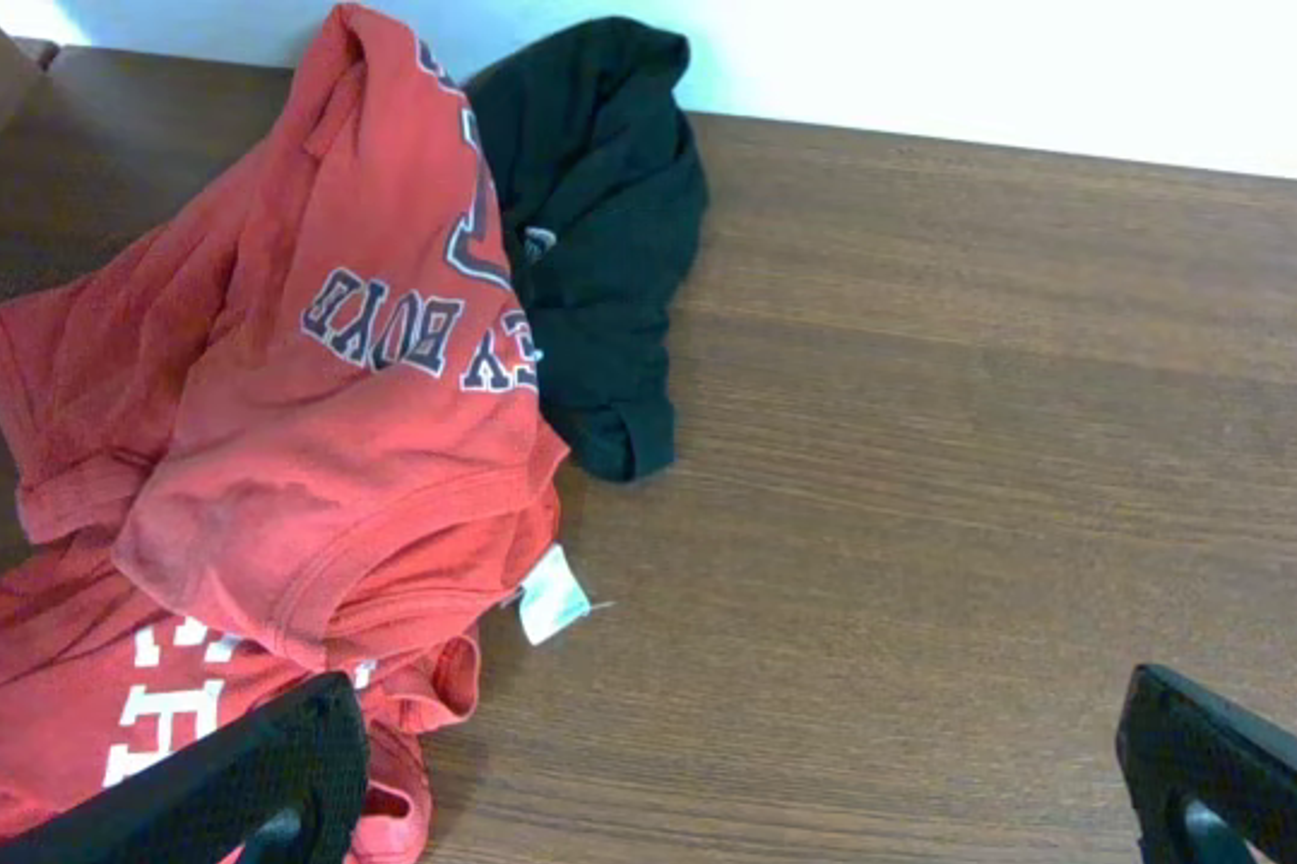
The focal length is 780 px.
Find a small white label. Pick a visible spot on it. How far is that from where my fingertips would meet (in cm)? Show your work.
Where the fingertips would meet: pixel (739, 711), depth ≈ 9.5 cm
Small white label: pixel (554, 598), depth ≈ 37.1 cm
Ahead = object depth - fingertip depth = 37.1 - 9.5 = 27.6 cm
Right of the fingertips ≈ -9.0 cm
Down from the fingertips ≈ 4.4 cm
Total distance = √(ahead² + right² + down²) = √(27.6² + (-9.0)² + 4.4²) = 29.4 cm
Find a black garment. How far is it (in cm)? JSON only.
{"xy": [605, 217], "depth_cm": 41.3}
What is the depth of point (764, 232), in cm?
46.0
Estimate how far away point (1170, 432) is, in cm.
41.0
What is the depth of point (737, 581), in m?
0.378
